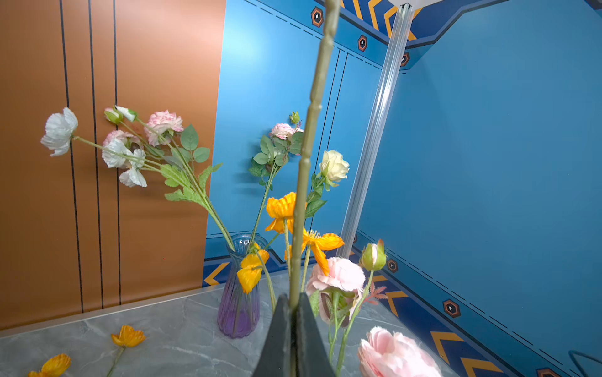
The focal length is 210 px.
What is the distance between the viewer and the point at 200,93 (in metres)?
0.515

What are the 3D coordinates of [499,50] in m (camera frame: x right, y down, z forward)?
(0.530, -0.320, 0.540)

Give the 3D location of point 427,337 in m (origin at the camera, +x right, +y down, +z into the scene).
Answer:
(0.427, 0.453, 0.667)

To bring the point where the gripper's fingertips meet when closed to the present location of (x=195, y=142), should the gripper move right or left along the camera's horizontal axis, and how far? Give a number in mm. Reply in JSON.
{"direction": "left", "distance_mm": 217}

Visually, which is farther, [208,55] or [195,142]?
[208,55]

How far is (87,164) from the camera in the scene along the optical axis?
17.84 inches

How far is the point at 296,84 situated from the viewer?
63.7 cm

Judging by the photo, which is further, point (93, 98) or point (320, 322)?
point (320, 322)

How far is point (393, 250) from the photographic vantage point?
2.538 ft

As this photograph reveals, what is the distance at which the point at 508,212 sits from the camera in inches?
20.48

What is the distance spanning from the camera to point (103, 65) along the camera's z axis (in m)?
0.421

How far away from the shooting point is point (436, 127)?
26.09 inches

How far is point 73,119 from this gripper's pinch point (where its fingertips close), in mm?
416

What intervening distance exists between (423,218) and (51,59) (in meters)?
0.976

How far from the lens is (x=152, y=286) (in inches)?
23.43

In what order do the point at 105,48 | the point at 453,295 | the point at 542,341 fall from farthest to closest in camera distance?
the point at 453,295
the point at 542,341
the point at 105,48

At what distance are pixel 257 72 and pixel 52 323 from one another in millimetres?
735

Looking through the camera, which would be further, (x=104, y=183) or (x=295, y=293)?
(x=104, y=183)

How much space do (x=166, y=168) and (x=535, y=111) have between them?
82.2 centimetres

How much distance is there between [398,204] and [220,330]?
0.671 meters

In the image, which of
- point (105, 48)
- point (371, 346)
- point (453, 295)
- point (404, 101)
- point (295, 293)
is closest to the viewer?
point (295, 293)

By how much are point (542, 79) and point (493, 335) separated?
0.588 meters

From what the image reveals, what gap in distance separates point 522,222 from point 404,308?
16.78 inches

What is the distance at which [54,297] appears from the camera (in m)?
0.489

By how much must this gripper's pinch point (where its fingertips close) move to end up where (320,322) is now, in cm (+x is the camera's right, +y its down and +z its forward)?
(8.0, 32.2, 51.7)

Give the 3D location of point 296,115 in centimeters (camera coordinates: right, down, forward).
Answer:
(0.9, -19.8, 64.8)

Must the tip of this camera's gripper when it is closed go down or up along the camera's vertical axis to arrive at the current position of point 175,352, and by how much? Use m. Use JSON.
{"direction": "down", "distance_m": 0.294}
